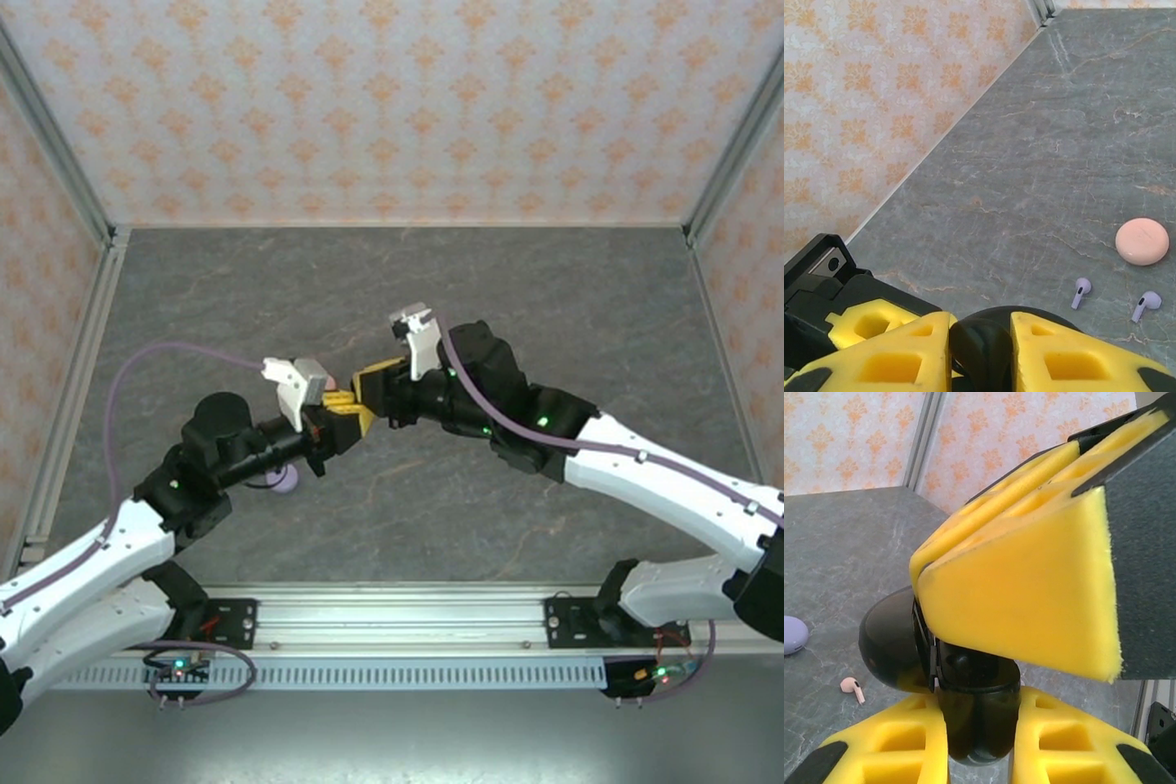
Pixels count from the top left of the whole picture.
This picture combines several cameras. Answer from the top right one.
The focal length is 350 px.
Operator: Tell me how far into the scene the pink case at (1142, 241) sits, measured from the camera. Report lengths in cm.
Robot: 34.3cm
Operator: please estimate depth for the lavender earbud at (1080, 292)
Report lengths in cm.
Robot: 35.3cm
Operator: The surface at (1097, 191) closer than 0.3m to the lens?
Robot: No
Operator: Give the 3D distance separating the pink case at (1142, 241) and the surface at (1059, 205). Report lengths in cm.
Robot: 11.8cm
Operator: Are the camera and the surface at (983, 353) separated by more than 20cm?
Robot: No
